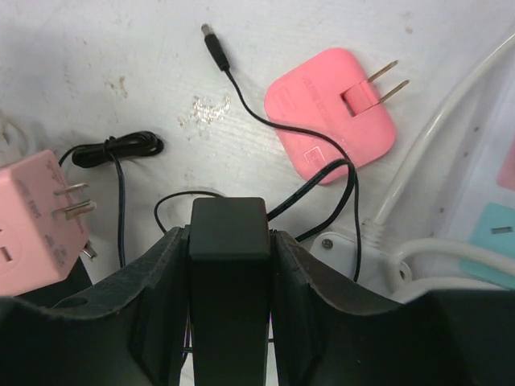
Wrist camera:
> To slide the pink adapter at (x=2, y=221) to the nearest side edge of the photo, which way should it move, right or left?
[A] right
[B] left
B
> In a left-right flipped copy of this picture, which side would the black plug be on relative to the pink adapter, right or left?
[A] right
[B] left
B
